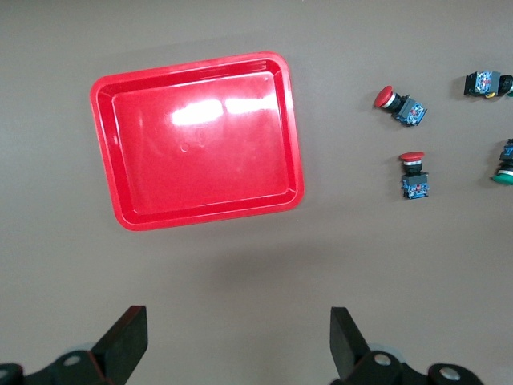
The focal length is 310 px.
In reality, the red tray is 33.1 cm wide.
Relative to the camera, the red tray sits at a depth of 54.6 cm.
